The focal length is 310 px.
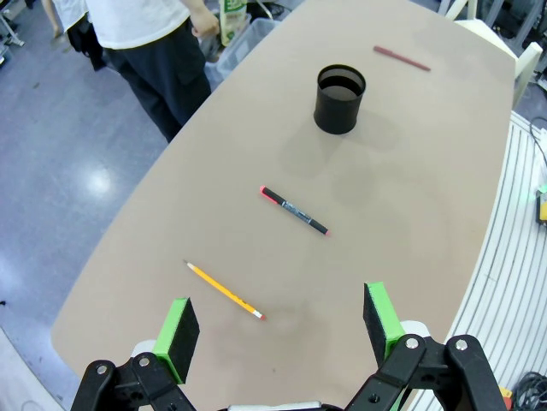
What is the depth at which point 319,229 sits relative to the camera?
0.492m

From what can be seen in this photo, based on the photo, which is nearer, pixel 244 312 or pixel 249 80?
pixel 244 312

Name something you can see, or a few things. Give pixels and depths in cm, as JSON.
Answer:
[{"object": "container", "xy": [338, 109], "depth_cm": 48.9}]

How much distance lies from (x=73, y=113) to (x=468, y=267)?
2458mm

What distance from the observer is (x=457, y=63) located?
0.609 m

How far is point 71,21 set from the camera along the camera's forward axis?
1.464m

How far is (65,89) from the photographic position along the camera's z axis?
1.977 meters

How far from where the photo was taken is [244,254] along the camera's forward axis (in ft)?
1.621

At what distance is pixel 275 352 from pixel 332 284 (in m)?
0.137

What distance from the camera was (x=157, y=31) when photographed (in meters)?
0.772

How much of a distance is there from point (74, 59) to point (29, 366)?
2450mm

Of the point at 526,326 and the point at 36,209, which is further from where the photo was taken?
the point at 36,209

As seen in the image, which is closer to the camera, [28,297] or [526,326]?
[526,326]

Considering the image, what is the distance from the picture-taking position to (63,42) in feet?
7.323

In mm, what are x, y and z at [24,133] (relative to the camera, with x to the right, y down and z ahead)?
(-2051, -643, 1876)

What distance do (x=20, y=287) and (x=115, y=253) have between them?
1.713m

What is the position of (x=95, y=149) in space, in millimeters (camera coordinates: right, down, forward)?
(-1162, -403, 1739)

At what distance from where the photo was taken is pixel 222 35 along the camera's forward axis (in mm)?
1675
